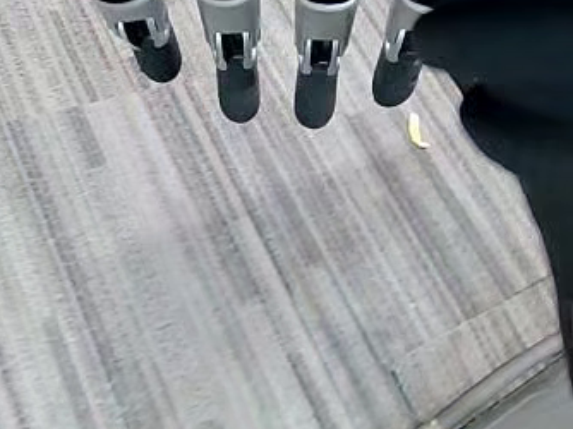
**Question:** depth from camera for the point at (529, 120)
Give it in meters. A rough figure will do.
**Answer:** 0.06 meters

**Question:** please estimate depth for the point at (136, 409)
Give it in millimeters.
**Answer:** 600 millimeters

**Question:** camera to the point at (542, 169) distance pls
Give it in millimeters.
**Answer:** 62 millimeters

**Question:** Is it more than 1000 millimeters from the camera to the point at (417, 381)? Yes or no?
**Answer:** No

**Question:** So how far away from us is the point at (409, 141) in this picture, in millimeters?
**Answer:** 865 millimeters

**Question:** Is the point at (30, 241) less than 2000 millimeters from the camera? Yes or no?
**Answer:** Yes

